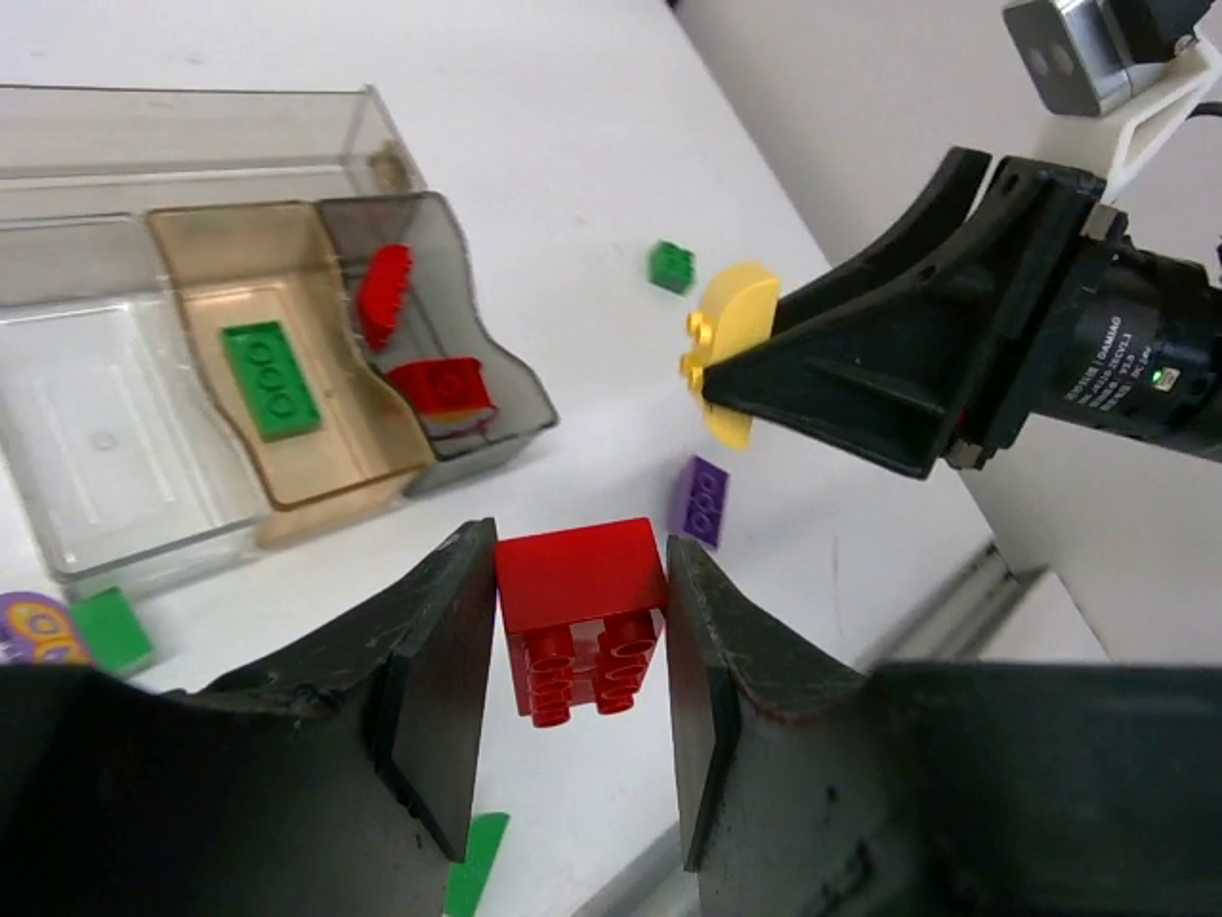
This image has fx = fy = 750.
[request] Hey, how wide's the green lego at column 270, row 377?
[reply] 3.3 centimeters
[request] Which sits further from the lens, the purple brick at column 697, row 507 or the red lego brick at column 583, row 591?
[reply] I'd go with the purple brick.
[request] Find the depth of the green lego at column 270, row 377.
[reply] It's roughly 40.0 centimeters from the lens.
